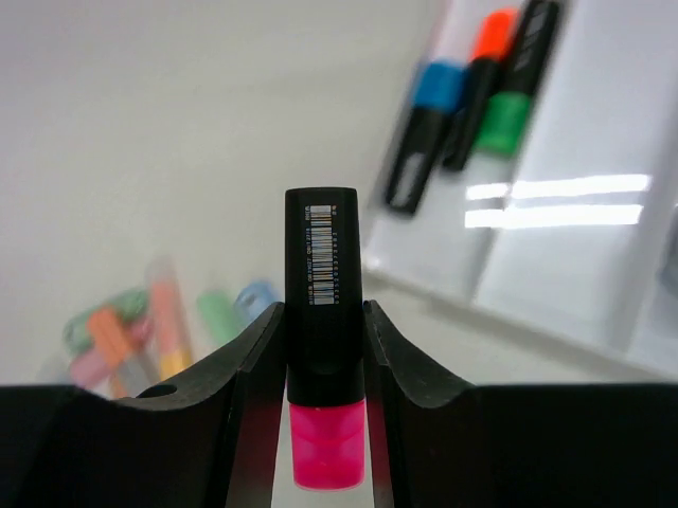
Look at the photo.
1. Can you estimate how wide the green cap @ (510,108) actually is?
2.5 cm
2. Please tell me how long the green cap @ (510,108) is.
3.9 cm
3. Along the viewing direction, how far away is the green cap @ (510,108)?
25.6 cm
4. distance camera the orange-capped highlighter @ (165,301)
32.5 cm
